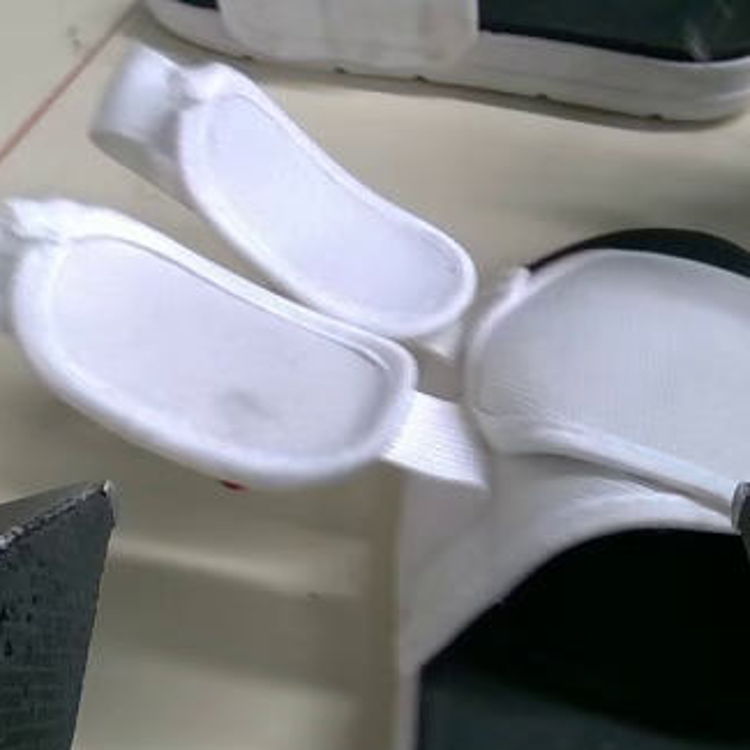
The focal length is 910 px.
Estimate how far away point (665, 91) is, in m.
0.350
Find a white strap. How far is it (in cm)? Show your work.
Location: (197, 130)
Opposite edges: (120, 70), (444, 326)
Size in pixels = √((444 - 120)² + (326 - 70)²) = 413 px
Physical size ≈ 9.6 cm
Distance = focal length × physical size / size in pixels = 910 × 9.6 / 413 = 21.2 cm
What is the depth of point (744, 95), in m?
0.354
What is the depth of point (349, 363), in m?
0.179
